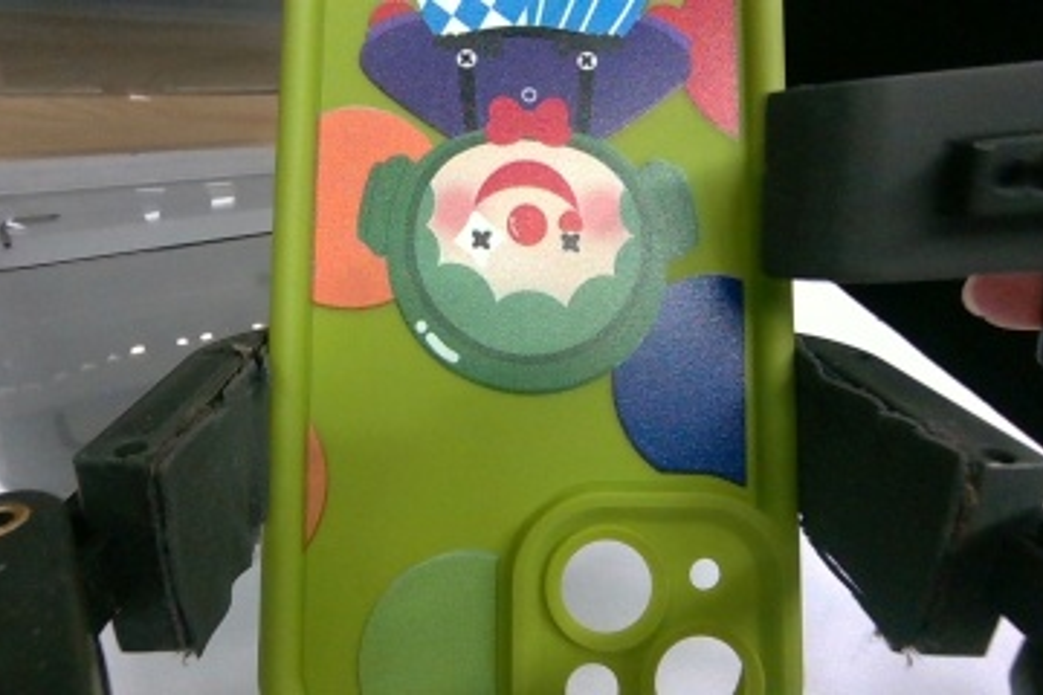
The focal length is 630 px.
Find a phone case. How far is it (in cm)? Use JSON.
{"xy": [531, 531], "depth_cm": 8.0}
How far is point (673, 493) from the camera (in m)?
0.082
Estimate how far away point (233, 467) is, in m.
0.073
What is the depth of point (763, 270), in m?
0.080
